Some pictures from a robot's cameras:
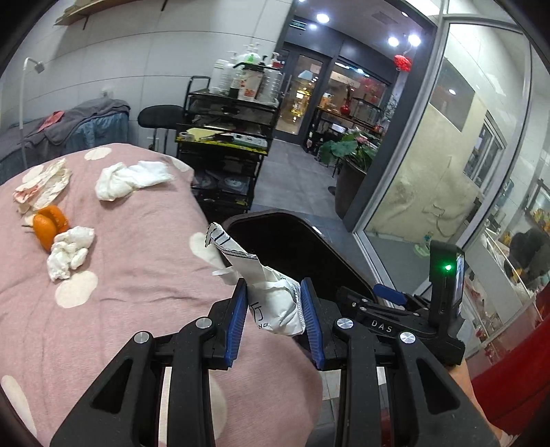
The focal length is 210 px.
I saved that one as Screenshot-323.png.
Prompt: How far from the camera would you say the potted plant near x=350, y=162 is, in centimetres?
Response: 186.8 cm.

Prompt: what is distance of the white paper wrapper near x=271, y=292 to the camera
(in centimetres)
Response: 11.4 cm.

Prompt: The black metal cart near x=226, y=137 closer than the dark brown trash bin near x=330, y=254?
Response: No.

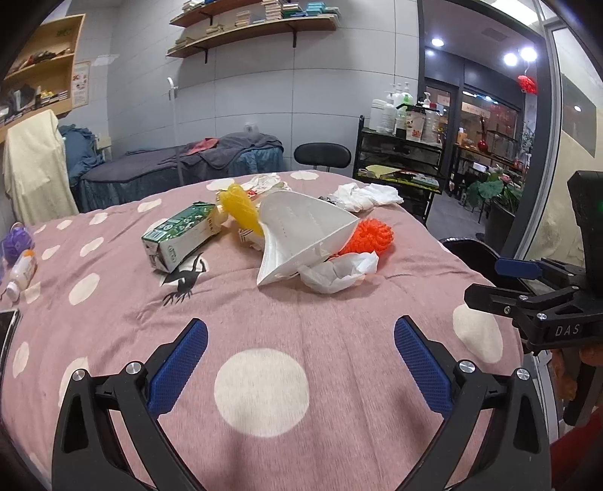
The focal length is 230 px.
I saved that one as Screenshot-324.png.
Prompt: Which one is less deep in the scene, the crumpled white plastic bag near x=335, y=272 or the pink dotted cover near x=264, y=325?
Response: The pink dotted cover.

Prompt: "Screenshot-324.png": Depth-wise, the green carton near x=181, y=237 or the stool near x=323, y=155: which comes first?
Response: The green carton.

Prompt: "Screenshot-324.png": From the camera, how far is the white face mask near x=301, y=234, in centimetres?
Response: 25.7 cm.

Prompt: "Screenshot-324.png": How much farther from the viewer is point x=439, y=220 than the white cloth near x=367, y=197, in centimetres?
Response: 207.8 cm.

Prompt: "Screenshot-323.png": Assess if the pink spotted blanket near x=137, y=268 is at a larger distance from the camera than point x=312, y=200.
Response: No.

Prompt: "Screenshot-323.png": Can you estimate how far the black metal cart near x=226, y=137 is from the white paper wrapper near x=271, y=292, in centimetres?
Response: 61.1 cm.

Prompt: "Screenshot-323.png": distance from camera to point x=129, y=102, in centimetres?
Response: 88.1 cm.

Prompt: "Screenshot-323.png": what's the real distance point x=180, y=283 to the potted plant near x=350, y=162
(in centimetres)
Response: 200.2 cm.

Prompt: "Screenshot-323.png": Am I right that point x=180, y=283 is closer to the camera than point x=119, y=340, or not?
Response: No.

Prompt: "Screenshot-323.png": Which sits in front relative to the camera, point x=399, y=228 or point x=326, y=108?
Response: Point x=399, y=228.

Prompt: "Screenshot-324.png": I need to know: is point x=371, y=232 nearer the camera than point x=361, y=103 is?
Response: Yes.

